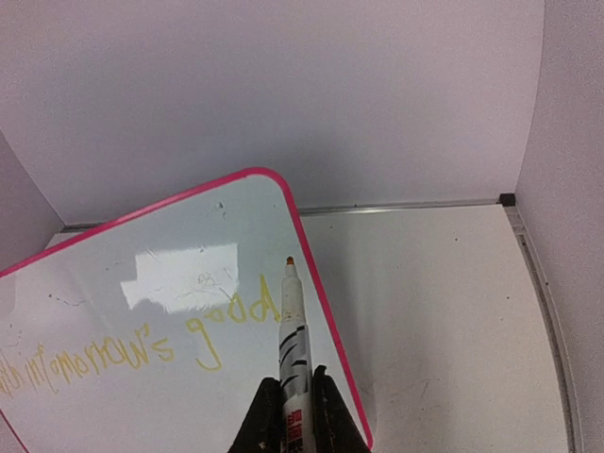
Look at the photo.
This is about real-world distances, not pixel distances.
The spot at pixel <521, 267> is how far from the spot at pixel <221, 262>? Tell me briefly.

Somewhere around 43 centimetres.

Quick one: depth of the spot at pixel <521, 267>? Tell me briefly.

About 40 centimetres from the camera.

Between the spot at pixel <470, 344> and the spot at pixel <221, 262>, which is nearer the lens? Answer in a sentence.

The spot at pixel <221, 262> is the nearer one.

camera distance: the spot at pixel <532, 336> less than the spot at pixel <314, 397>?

nope

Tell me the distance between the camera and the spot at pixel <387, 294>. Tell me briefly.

Somewhere near 43 centimetres.

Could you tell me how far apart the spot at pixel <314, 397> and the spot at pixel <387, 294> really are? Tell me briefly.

38 centimetres or so.

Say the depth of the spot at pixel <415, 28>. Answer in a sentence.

I'd estimate 36 centimetres.

